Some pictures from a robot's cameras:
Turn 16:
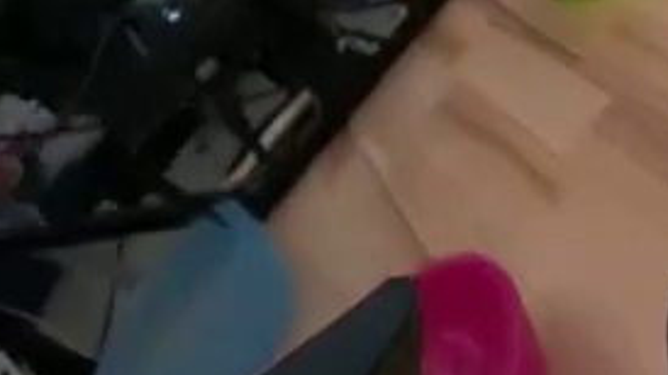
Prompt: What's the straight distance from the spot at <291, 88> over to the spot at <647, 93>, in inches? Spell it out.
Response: Fifteen inches.

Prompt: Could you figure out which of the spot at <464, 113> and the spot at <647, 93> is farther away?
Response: The spot at <464, 113>.

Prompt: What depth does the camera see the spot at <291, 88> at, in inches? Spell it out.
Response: Twenty-eight inches.

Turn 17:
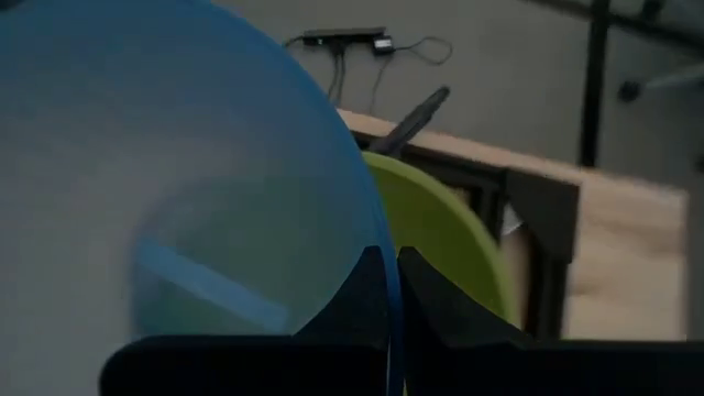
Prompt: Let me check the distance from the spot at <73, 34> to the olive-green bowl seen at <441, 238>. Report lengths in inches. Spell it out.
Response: Seven inches.

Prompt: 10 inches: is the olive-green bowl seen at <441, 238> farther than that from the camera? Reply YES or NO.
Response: NO.

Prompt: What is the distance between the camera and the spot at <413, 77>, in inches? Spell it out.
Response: Forty-eight inches.

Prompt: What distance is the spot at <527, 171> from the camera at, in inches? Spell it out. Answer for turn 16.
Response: Seventeen inches.

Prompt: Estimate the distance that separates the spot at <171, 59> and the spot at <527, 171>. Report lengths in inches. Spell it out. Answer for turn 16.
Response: Ten inches.

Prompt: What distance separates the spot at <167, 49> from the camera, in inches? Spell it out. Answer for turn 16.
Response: Twenty-two inches.

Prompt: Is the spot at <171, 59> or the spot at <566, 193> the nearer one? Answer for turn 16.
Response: The spot at <566, 193>.

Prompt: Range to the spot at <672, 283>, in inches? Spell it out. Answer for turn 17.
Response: Eleven inches.

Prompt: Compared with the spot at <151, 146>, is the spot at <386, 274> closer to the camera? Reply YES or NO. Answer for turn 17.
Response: YES.

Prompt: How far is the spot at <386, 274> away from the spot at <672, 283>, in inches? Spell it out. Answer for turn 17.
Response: Thirteen inches.

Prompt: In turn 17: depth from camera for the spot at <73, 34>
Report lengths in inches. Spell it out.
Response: Five inches.

